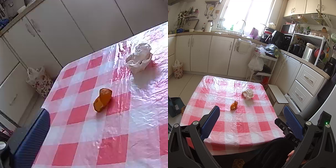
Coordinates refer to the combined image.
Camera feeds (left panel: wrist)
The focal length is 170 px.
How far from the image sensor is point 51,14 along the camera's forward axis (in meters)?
1.310

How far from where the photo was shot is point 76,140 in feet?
1.135

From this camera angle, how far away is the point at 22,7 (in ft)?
5.061

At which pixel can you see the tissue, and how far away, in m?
(139, 60), 0.379 m

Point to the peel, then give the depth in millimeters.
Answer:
[102, 99], 371 millimeters

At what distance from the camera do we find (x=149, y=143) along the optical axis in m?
0.240

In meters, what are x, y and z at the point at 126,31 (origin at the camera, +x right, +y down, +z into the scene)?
(0.333, -0.408, 1.265)

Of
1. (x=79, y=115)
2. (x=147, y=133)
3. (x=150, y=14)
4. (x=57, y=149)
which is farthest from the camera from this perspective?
(x=150, y=14)

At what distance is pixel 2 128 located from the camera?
126.7 centimetres

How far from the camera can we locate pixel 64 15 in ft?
4.253

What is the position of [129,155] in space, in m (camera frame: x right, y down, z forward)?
(0.067, 0.114, 0.247)

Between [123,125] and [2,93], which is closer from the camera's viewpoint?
[123,125]

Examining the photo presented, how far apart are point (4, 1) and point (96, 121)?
1994mm

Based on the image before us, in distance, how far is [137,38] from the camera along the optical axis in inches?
20.65

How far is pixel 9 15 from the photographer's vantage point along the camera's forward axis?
5.775ft

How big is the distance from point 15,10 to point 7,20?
0.185 meters

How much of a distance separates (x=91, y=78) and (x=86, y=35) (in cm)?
95.0

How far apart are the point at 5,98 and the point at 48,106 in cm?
105.4

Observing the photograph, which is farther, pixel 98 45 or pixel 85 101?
pixel 98 45
